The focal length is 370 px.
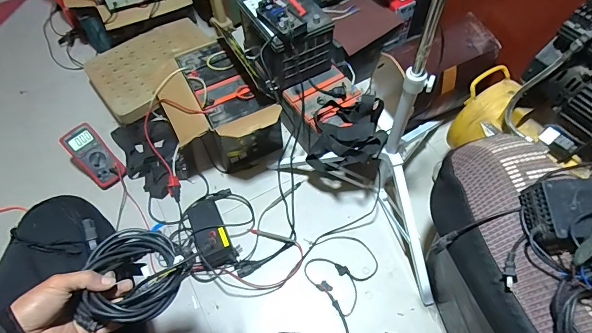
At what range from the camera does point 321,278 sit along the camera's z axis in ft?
2.99

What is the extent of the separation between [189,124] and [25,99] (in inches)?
28.03

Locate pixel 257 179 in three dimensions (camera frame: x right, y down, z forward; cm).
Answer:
(-11.3, 3.7, 107.4)

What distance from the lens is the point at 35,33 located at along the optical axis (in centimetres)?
132.2

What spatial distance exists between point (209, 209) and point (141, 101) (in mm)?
401

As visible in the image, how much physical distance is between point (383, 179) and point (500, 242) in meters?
0.42

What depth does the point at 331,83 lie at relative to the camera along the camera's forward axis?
1044 mm

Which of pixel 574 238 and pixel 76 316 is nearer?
pixel 76 316

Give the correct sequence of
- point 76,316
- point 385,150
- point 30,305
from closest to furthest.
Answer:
point 30,305
point 76,316
point 385,150

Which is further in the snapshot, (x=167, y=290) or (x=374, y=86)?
(x=374, y=86)

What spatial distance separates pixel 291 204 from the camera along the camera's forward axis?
103.1 centimetres

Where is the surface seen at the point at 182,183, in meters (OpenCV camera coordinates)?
(-0.331, 0.050, 1.058)

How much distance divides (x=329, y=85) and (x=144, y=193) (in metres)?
0.62

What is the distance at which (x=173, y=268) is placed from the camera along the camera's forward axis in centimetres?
46.8

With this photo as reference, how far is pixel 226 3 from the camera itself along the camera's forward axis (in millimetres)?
1270

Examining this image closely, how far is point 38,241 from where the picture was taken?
1.692 feet

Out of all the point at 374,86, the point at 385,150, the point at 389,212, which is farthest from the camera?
the point at 374,86

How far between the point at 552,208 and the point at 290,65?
0.66 meters

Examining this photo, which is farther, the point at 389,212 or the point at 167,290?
the point at 389,212

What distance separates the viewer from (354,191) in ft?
3.46

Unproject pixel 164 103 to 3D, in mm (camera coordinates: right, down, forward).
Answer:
(-363, -173, 1001)

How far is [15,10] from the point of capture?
4.425 feet

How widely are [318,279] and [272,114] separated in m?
0.43
